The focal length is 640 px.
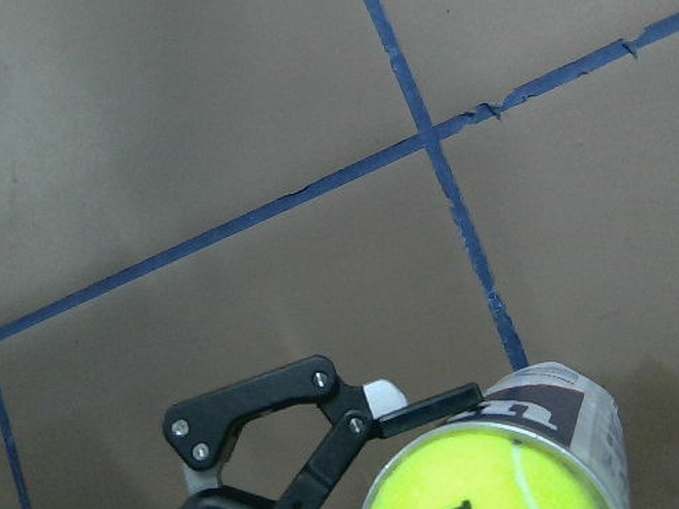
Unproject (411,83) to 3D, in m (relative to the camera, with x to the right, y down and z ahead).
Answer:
(0.046, -0.110, 0.403)

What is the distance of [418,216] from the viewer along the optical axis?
402 millimetres

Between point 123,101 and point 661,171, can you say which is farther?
point 123,101

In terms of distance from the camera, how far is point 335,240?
1.387 ft

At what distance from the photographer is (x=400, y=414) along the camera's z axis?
218mm

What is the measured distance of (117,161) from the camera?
48.6cm

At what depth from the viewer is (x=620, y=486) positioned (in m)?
0.206

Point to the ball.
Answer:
[497,504]

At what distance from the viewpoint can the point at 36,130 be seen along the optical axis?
0.514m

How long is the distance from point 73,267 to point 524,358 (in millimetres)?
341

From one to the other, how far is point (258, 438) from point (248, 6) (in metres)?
0.301

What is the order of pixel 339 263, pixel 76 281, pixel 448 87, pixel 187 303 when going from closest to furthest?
pixel 448 87 → pixel 339 263 → pixel 187 303 → pixel 76 281

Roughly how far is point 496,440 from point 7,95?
49.9cm

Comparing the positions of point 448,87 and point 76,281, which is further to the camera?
point 76,281

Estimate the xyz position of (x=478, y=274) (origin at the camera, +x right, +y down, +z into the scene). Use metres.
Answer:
(0.085, 0.012, 0.389)

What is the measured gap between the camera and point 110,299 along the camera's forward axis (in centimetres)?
48.8

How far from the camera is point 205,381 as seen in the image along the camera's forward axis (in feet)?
1.502

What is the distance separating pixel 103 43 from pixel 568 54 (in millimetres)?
342
